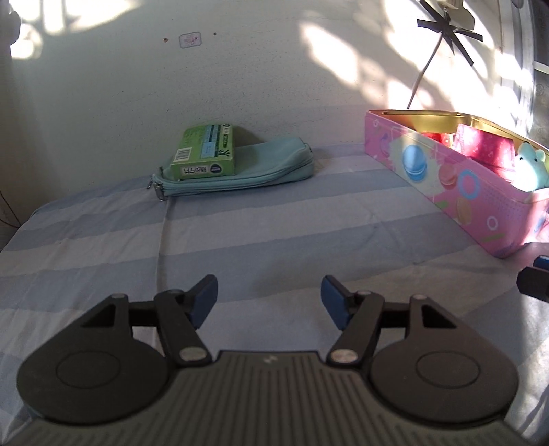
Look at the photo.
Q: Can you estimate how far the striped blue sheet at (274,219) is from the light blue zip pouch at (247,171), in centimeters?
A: 9.8cm
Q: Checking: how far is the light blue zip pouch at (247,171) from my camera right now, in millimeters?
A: 326mm
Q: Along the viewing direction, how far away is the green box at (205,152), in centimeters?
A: 31.2cm
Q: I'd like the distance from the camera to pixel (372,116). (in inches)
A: 13.6in
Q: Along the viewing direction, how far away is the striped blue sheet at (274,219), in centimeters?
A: 25.8cm
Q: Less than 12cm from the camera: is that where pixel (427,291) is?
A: no
